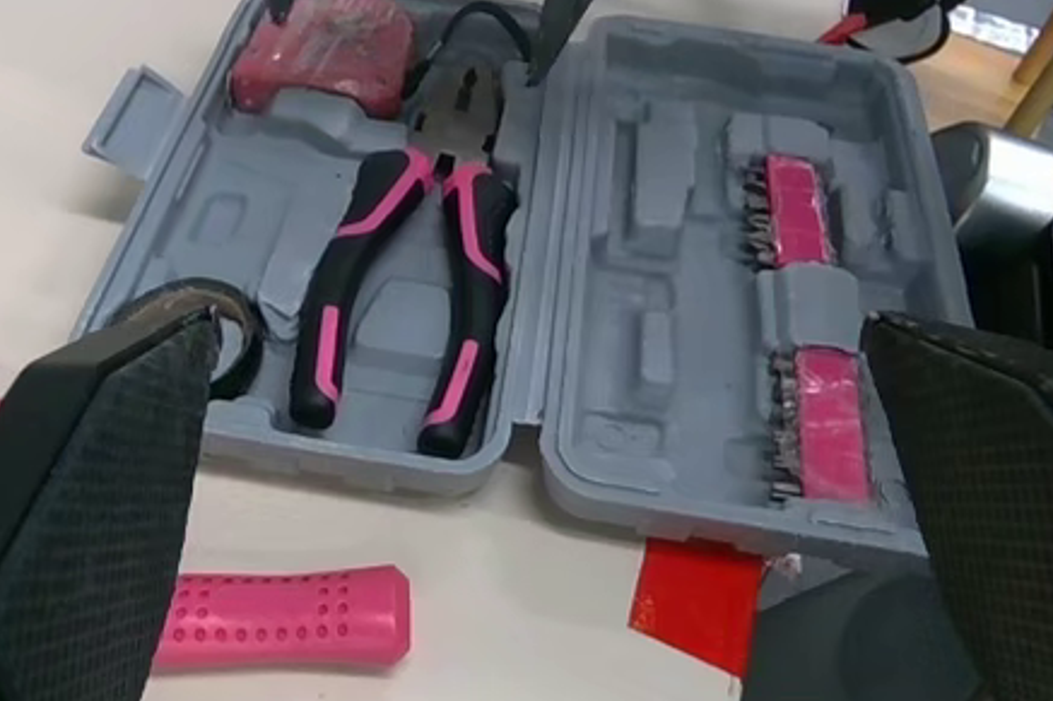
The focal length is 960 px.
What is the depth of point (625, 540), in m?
0.244
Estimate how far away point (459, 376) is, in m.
0.258
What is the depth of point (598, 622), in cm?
23.0
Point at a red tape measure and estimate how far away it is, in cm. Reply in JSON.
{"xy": [326, 51], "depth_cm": 34.0}
